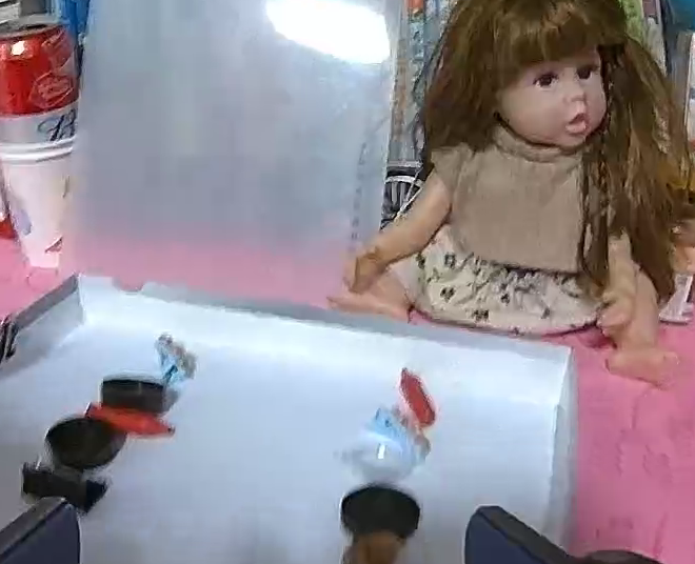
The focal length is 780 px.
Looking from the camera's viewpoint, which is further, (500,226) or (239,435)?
(500,226)

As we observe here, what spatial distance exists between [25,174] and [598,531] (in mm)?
445

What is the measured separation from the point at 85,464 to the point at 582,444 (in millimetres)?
245

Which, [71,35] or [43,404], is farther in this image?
[71,35]

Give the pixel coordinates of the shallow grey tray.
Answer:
[548,465]

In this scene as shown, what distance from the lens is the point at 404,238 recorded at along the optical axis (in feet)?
1.659

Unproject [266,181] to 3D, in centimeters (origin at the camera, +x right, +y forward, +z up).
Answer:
(-5.4, 52.6, 6.8)

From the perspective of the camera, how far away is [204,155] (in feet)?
1.740

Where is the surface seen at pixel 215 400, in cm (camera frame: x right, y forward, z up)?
(-6.8, 40.1, -6.1)

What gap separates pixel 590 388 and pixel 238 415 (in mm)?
199

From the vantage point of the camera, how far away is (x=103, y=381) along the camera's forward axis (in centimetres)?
39.1

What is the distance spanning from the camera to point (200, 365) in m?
0.432

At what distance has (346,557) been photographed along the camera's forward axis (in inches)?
11.70

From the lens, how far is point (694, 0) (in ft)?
1.554

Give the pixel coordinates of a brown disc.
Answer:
(374, 557)

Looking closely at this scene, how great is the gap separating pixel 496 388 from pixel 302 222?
18.1 cm

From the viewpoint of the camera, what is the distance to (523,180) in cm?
47.1

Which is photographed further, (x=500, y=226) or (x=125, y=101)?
(x=125, y=101)

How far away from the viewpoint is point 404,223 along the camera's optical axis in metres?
0.508
